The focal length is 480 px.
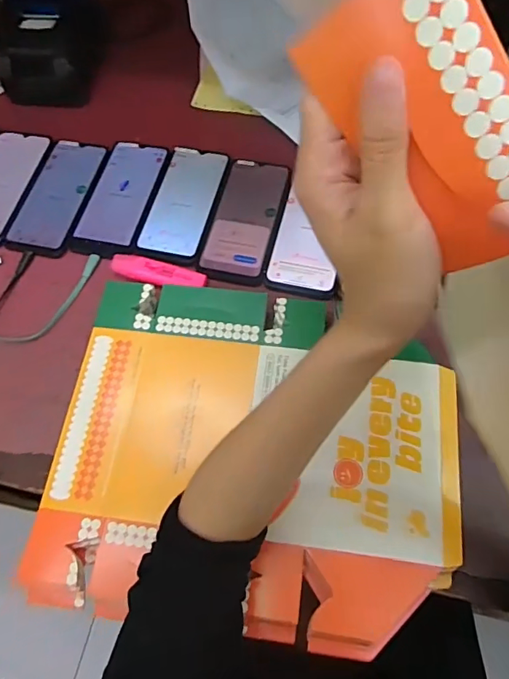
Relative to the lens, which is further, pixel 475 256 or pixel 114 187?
pixel 114 187

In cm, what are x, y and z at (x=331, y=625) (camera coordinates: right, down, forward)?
(5.9, 22.1, 37.2)

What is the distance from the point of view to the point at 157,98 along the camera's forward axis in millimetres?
635

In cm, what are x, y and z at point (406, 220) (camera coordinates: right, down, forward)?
(5.6, -4.4, 17.8)

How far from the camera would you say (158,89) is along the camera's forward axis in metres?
0.641

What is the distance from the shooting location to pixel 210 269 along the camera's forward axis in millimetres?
534

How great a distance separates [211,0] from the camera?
22.91 inches

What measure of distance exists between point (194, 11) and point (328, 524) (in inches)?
23.60

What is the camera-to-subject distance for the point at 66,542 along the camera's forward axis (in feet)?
1.317

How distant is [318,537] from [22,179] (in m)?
0.527

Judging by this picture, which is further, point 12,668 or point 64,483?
point 12,668

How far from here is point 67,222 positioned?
0.564m

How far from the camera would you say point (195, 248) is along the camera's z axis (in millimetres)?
535

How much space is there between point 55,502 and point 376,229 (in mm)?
362

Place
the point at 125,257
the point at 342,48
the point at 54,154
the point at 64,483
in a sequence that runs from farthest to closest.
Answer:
1. the point at 54,154
2. the point at 125,257
3. the point at 64,483
4. the point at 342,48

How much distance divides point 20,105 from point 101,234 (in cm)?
26.0

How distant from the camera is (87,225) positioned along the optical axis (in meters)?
0.561

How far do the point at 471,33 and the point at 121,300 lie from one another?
1.305ft

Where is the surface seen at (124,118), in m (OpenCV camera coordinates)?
(-0.170, -0.289, 0.629)

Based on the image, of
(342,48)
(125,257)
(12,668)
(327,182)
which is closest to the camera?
(342,48)

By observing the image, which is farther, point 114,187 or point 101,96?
point 101,96

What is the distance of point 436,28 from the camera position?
0.154m

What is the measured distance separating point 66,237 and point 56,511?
30.8 centimetres
